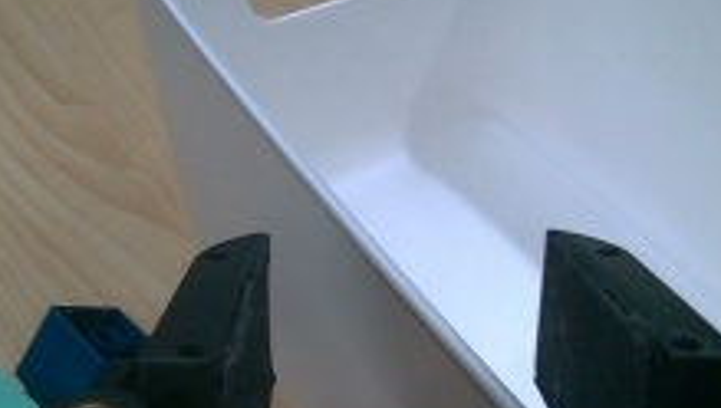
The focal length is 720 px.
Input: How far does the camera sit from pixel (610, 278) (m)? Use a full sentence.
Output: Relative to the camera, pixel (610, 278) sits at a depth of 0.084 m.
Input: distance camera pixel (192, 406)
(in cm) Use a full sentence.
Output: Looking through the camera, pixel (192, 406) is about 7.0 cm away.
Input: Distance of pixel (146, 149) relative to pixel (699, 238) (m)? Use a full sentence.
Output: The 3D distance between pixel (699, 238) and pixel (146, 149) comes to 0.236 m.
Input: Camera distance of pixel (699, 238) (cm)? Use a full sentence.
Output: The camera sees pixel (699, 238) at a depth of 26.2 cm.
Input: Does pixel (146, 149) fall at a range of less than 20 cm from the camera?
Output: no
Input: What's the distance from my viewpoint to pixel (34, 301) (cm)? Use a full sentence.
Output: In camera coordinates, pixel (34, 301) has a depth of 27.2 cm.
